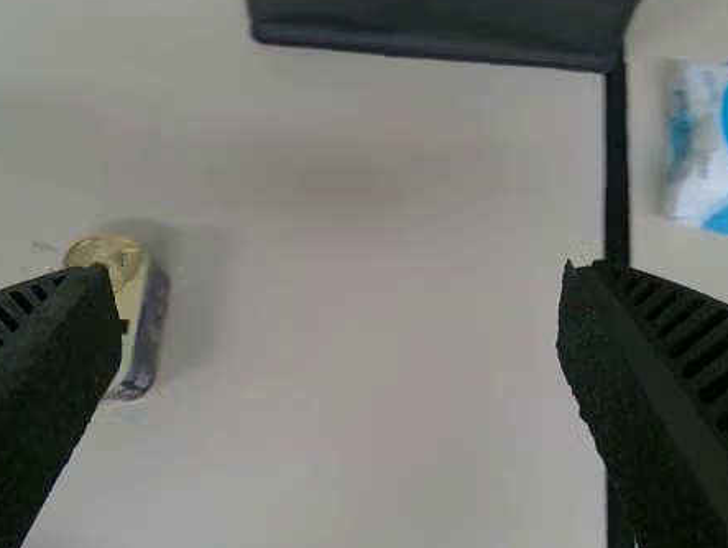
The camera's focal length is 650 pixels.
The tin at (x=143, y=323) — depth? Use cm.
41.9

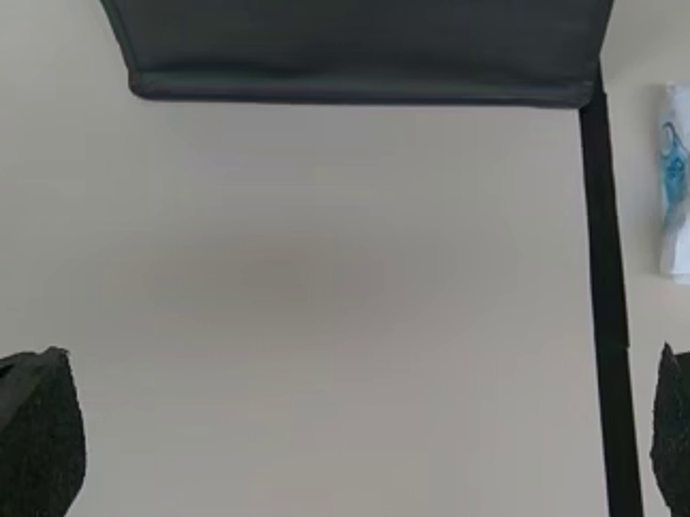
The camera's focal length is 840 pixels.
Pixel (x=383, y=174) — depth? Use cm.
52.5

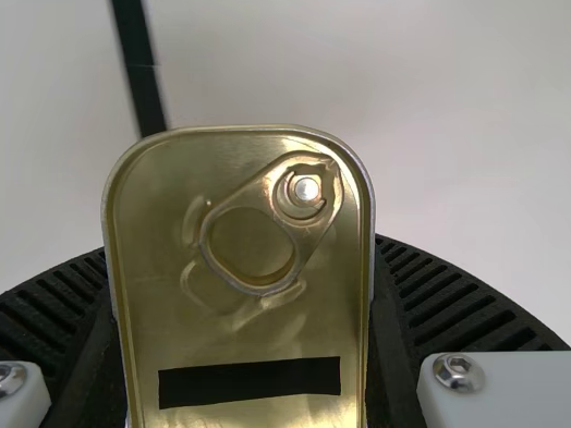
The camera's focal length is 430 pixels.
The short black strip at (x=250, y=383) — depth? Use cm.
9.1

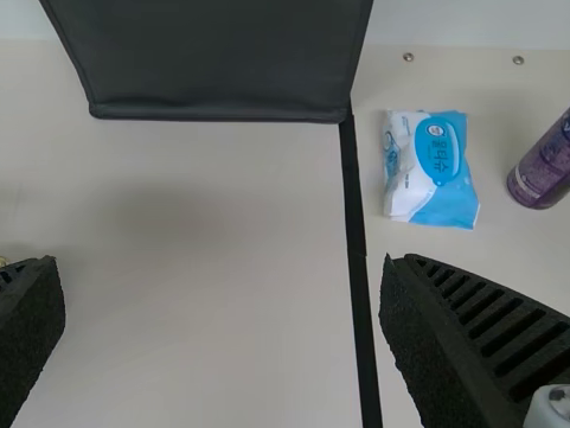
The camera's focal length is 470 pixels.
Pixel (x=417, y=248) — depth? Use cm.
48.7

